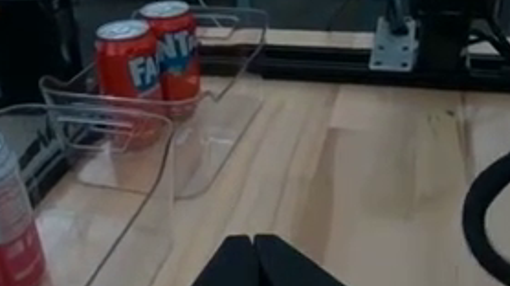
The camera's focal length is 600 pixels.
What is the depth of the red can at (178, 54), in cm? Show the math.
Real span ≈ 12.5 cm
Edges: (163, 2), (194, 111)
Span in the image = √((194 - 163)² + (111 - 2)²) = 113 px
Depth = focal length × real span / span in the image = 600 × 12.5 / 113 = 66.4 cm
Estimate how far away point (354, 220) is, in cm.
51.2
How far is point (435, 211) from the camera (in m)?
0.513
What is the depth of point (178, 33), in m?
0.638
